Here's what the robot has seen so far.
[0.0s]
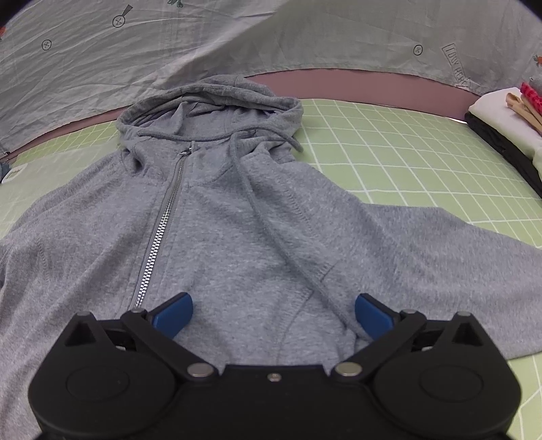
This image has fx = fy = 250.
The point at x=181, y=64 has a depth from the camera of 34.2cm.
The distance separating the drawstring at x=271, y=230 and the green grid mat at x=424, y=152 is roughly 27.5cm.
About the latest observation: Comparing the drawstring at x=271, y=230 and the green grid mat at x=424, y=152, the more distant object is the green grid mat.
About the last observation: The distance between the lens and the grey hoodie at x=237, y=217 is 18.0cm.
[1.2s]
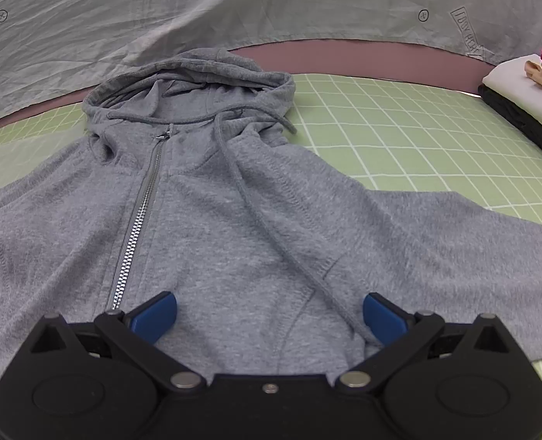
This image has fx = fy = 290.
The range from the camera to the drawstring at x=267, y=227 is 16.3cm.
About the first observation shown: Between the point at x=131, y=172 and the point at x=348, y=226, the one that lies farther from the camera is the point at x=131, y=172.
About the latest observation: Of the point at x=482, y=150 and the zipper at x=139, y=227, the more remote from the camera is the point at x=482, y=150.
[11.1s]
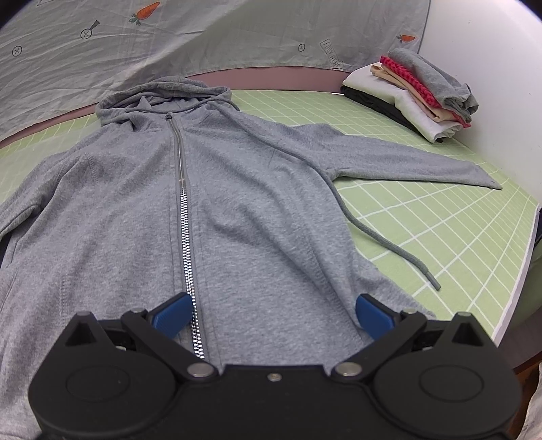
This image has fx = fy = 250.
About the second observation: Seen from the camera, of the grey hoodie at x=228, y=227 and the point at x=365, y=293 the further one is the grey hoodie at x=228, y=227.
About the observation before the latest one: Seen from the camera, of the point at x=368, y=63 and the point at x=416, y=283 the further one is the point at x=368, y=63.
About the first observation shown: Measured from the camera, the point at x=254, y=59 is 36.4cm away.
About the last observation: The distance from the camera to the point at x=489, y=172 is 51.1cm.
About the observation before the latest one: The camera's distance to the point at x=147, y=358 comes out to 6.1cm.
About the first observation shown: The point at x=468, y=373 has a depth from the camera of 4.3cm.
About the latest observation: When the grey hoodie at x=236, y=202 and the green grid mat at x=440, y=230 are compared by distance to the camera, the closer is the grey hoodie.
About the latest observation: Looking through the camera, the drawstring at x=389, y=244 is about 22.0cm away.
